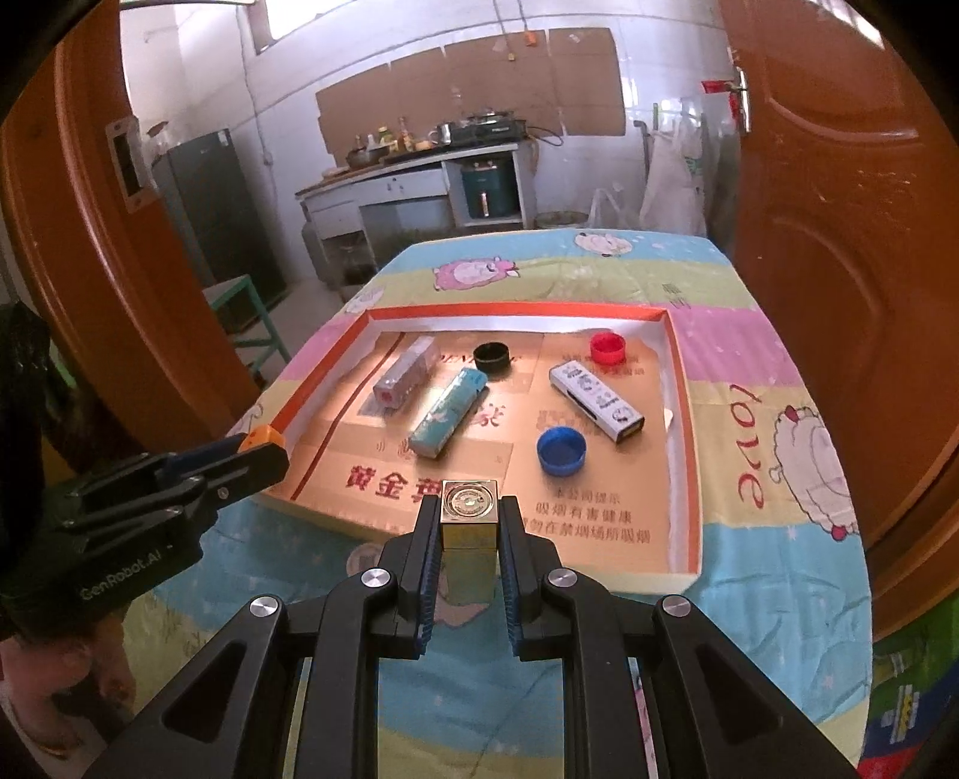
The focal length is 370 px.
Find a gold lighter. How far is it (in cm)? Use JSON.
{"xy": [471, 504], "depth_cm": 11.0}
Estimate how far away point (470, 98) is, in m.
1.484
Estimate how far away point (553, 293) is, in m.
0.394
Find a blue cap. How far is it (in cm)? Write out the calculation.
Location: (561, 447)
Edges: (537, 451), (585, 451)
Size in the image = 585 − 537 = 48 px
Physical size ≈ 3.0 cm
Distance = focal length × physical size ÷ size in the image = 370 × 3.0 ÷ 48 = 23.1 cm
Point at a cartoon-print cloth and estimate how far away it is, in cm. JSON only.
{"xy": [501, 725], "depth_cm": 12.6}
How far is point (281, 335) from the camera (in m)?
2.010
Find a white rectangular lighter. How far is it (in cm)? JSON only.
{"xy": [600, 404], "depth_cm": 24.0}
